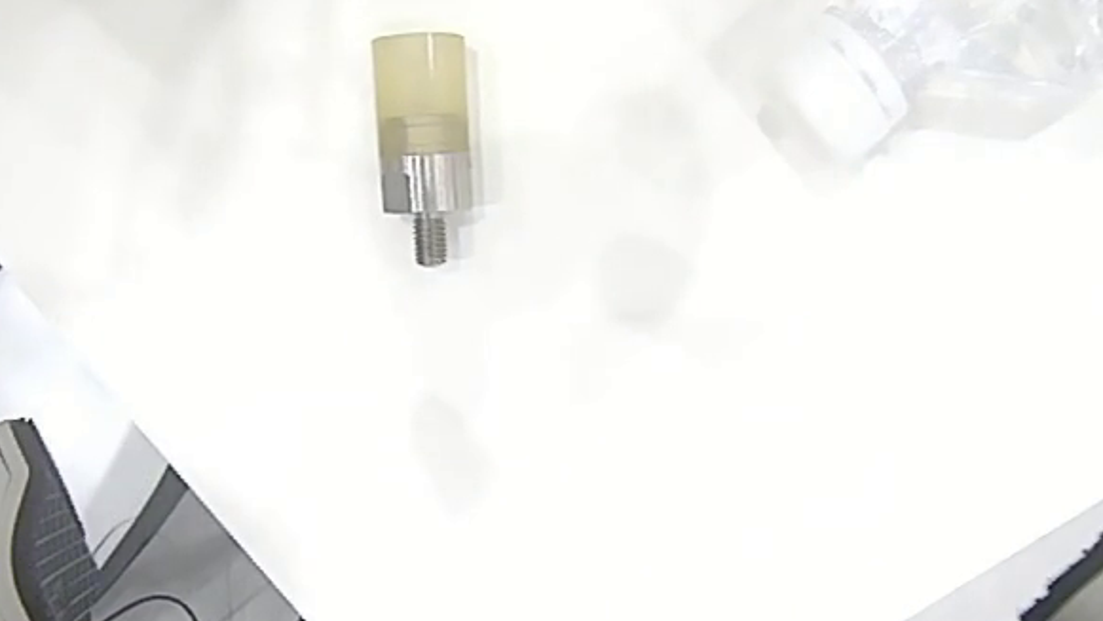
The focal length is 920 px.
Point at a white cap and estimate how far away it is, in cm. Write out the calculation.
Position in the image: (832, 82)
Opposite edges: (783, 45), (891, 132)
Apparent span = sqrt((891 - 783)^2 + (132 - 45)^2) = 139 px
Real span ≈ 3.2 cm
Distance = focal length * real span / apparent span = 920 * 3.2 / 139 = 21.2 cm
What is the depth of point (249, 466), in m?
0.302
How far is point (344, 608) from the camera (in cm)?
30.7
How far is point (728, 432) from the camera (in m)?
0.272
